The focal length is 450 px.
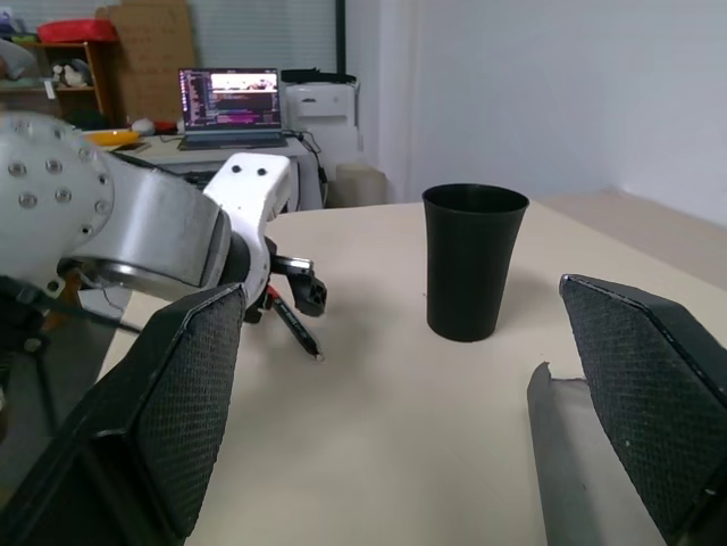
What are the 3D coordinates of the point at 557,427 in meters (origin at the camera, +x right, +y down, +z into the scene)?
(0.109, 0.085, 0.244)

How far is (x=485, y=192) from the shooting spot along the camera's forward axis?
0.371 m

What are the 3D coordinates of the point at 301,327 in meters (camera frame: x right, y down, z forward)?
(-0.045, 0.044, 0.361)

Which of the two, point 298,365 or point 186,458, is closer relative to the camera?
point 186,458

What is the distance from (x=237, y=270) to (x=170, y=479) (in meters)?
0.190

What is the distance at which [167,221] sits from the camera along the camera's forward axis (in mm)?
200

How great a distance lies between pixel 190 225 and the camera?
0.681ft

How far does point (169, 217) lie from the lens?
0.201m

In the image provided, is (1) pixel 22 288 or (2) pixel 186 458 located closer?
(2) pixel 186 458

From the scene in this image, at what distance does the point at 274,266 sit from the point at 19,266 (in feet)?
0.492

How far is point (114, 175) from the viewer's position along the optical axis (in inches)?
7.42

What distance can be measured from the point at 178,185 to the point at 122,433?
171mm

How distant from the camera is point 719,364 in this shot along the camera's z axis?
62mm

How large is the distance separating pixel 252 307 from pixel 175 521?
0.237 m

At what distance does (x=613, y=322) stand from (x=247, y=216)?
0.224 meters

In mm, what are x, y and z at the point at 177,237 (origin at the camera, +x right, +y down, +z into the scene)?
(-82, -16, 203)

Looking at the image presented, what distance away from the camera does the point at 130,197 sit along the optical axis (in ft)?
0.629

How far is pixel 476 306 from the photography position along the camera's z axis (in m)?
0.353

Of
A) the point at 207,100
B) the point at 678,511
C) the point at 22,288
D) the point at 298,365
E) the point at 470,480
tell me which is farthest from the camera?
the point at 207,100

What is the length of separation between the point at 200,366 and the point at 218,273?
0.160m

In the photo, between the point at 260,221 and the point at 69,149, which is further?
the point at 260,221

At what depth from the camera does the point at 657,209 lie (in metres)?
0.691

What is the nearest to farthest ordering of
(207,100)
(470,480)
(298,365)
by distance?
(470,480), (298,365), (207,100)
